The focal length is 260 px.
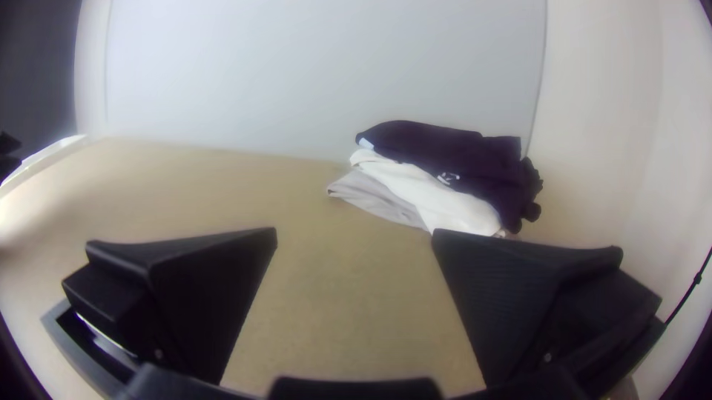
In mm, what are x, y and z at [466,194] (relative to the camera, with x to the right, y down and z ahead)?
(144, 33, 312)

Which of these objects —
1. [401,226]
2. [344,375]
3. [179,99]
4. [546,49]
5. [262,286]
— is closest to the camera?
[344,375]

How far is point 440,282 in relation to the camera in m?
0.254

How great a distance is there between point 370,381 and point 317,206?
276mm

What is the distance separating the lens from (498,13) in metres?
0.563

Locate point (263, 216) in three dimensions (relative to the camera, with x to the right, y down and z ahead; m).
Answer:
(-0.131, 0.066, 0.339)

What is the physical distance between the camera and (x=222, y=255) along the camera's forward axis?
0.065m

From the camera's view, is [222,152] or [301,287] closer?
[301,287]

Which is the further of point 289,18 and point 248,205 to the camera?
point 289,18

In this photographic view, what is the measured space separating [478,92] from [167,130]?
43.71 inches

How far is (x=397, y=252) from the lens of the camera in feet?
0.984

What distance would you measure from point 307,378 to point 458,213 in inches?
9.88

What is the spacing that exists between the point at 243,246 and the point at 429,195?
0.282 metres

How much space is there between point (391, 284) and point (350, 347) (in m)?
0.089

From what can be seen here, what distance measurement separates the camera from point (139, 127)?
801 mm

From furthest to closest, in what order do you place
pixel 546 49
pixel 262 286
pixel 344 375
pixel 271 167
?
pixel 546 49 > pixel 271 167 > pixel 262 286 > pixel 344 375

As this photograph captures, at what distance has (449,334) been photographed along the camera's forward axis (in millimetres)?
187

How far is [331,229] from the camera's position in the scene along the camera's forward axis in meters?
0.333

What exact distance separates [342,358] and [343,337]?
0.022 metres

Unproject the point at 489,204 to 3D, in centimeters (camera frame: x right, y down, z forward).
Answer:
(17.1, 4.5, 29.5)

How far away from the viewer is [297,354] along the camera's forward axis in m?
0.161

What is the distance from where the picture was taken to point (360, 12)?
1.999ft

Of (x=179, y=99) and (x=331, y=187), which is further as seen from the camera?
(x=179, y=99)
